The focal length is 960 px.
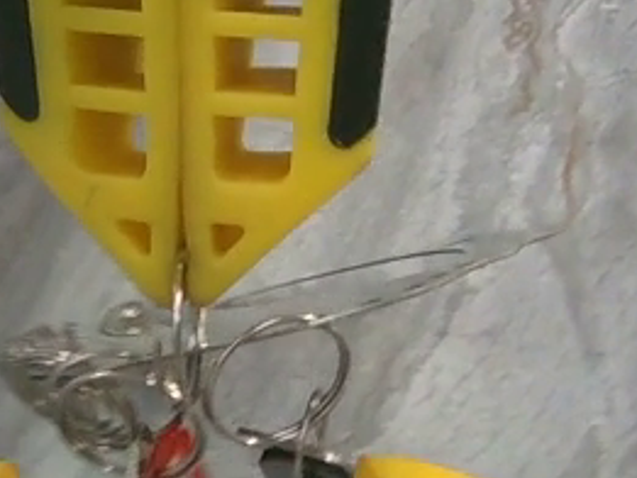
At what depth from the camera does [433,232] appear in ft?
1.002

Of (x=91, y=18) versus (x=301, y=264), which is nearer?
(x=91, y=18)

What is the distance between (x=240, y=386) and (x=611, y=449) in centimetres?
10.3

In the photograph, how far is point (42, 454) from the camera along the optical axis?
29.3cm

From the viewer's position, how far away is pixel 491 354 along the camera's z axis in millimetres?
287

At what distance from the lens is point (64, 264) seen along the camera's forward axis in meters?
0.321

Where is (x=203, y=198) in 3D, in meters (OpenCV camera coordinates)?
(-0.015, -0.005, 0.128)

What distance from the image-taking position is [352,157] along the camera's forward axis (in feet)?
0.407

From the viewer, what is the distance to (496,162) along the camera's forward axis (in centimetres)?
31.2

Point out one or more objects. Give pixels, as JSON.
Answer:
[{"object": "keyring", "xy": [89, 391]}]

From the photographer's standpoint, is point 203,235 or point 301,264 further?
point 301,264

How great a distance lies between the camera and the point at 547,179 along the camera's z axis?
1.008 ft

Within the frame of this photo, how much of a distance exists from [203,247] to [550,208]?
0.191 meters

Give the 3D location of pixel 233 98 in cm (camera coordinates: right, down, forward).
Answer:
(-1.1, -1.8, 12.0)

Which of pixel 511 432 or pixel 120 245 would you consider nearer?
pixel 120 245

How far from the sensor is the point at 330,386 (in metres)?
0.289

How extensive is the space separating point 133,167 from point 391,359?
17.3cm

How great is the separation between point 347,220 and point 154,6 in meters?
0.200
